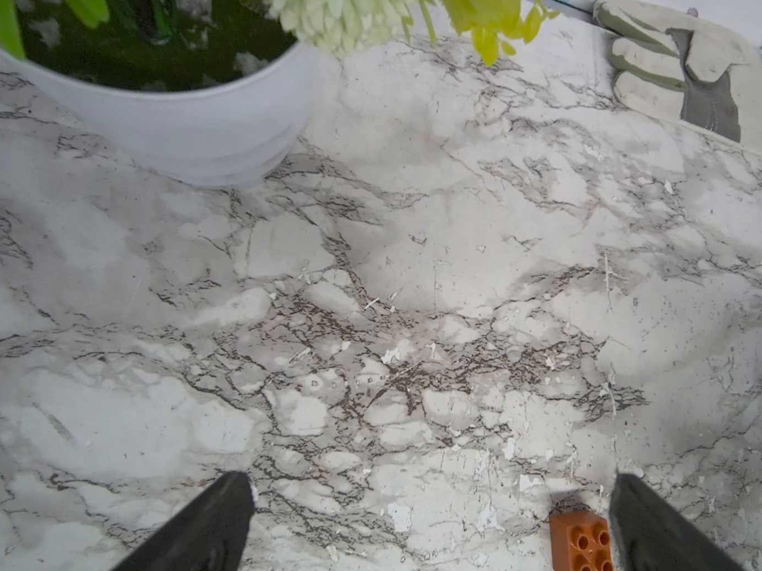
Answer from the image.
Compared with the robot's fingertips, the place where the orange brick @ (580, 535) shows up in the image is lower.
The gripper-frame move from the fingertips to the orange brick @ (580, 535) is 0.10 m right, 0.15 m down and 0.08 m forward.
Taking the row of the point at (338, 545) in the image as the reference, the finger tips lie above it.
